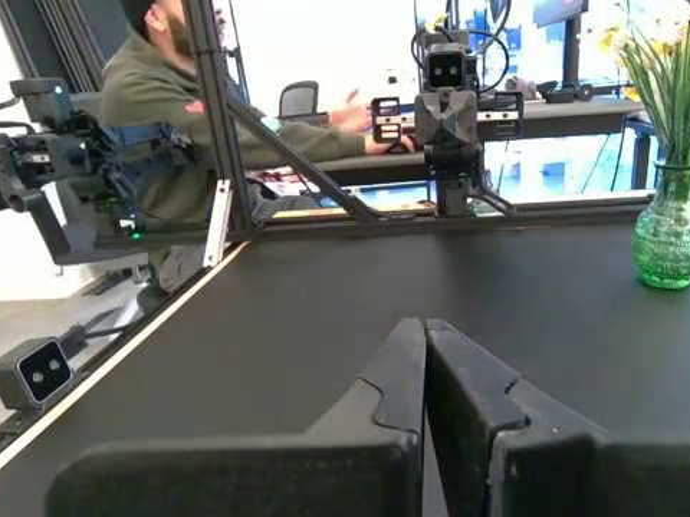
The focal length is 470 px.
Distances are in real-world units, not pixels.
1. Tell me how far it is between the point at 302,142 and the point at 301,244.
39.0 cm
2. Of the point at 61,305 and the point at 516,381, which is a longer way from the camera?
The point at 61,305
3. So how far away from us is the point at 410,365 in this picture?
7.9 cm
